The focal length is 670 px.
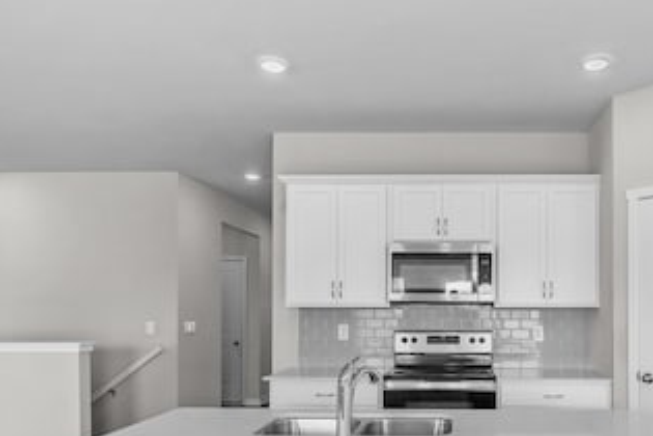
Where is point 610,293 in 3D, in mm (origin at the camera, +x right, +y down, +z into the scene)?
(1737, 453, 3854)

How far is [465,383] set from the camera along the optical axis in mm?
3808

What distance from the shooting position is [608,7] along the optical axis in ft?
9.21

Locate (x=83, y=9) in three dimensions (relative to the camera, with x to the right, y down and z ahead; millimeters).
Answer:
(-985, -858, 3232)

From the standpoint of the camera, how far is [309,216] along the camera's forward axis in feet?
15.2

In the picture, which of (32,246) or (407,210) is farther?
(32,246)

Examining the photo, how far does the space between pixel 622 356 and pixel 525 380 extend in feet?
1.97

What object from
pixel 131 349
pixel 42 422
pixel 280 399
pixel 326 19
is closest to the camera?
pixel 326 19

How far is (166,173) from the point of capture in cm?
668

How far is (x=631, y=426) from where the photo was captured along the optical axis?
2111 millimetres

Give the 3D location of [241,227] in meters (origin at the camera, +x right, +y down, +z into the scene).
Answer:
(-0.94, 0.14, 8.20)

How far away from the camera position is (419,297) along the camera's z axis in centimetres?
431

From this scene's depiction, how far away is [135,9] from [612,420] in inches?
102

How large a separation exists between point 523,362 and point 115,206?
161 inches

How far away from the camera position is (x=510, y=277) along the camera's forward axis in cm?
427

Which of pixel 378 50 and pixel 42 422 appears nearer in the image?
pixel 378 50

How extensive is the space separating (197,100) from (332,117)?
0.83m

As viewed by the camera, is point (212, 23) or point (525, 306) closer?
point (212, 23)

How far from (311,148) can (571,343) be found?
231cm

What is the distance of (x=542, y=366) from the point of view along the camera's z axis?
4.37 meters

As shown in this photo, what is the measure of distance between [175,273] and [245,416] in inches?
164

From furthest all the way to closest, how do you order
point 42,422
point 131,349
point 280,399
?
point 131,349 → point 42,422 → point 280,399

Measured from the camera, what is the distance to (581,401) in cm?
374
